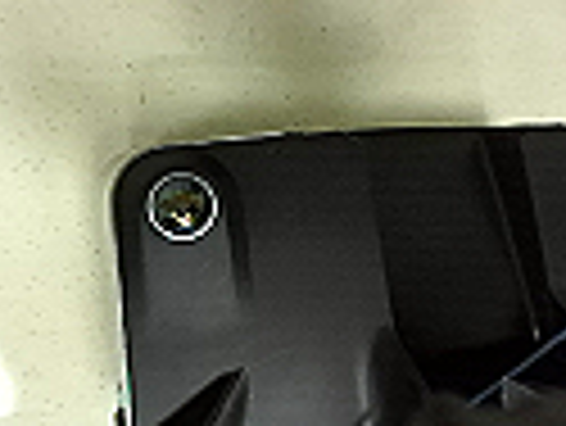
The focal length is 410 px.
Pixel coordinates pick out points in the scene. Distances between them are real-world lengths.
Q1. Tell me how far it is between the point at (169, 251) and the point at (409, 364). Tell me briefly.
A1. ~21.6 cm

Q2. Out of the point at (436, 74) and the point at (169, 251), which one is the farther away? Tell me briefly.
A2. The point at (436, 74) is farther.

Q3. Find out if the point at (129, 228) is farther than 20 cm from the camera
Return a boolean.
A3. true

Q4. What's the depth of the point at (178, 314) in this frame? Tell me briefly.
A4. Approximately 33.6 cm.

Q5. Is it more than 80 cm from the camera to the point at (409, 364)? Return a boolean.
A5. false

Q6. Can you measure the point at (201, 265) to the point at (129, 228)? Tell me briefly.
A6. About 6.3 cm.

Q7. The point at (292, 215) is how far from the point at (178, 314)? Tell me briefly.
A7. approx 12.6 cm

